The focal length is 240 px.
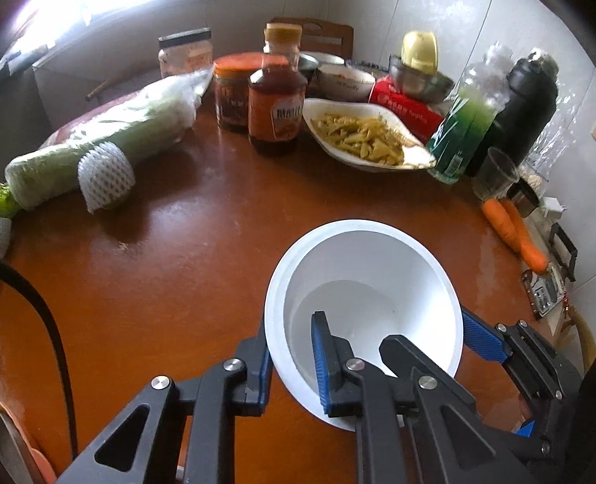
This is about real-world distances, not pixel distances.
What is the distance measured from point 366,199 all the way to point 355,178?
32 millimetres

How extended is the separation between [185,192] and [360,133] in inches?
8.62

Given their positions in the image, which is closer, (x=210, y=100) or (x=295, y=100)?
(x=295, y=100)

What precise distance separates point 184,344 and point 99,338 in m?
0.081

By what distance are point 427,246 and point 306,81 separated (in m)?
0.213

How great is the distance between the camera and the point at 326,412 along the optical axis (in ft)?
0.212

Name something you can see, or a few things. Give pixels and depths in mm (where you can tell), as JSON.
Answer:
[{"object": "wrapped cabbage", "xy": [116, 142], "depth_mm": 176}, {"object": "white bowl", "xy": [369, 297], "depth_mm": 156}, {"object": "white foam net", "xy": [104, 177]}, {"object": "brown table", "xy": [181, 266], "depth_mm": 177}, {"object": "orange-lidded jar", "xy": [232, 91], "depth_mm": 239}, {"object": "green bottle", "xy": [468, 130], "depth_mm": 219}]

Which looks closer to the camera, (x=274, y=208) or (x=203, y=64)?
(x=274, y=208)

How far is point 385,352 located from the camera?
0.099 meters

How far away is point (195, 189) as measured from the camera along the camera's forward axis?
22.3cm

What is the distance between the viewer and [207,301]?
16.5 centimetres

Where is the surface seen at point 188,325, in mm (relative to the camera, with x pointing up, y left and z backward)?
(-60, 80, -152)

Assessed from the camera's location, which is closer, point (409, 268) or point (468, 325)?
point (468, 325)

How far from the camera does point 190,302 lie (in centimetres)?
16.2

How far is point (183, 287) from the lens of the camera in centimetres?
16.7

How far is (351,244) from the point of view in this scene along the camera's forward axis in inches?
5.37

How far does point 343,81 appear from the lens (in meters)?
0.333

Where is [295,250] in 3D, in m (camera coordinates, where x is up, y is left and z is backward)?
(-0.004, 0.001, -0.116)
